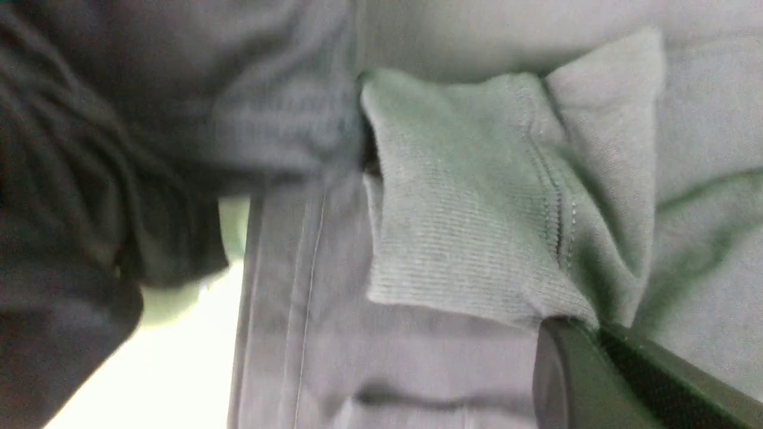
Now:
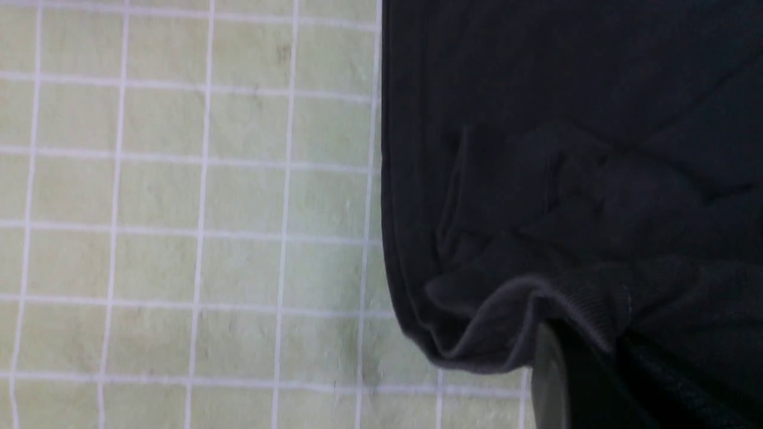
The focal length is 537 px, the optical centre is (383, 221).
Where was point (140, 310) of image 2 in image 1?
out of view
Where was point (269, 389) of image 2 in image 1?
out of view
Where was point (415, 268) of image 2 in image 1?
out of view
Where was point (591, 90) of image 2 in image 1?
out of view
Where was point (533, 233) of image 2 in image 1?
out of view
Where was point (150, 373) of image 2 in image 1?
out of view
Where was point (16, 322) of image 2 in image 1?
out of view
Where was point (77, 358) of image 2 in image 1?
out of view
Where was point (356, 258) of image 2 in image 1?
out of view
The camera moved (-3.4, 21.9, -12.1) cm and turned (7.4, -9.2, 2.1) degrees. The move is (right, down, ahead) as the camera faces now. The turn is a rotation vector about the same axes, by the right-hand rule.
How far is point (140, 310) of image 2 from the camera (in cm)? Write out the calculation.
Same point in image 1: out of view, so can't triangulate
Depth: about 30.4 cm
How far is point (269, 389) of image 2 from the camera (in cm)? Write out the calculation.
Same point in image 1: out of view, so can't triangulate
Depth: about 30.6 cm
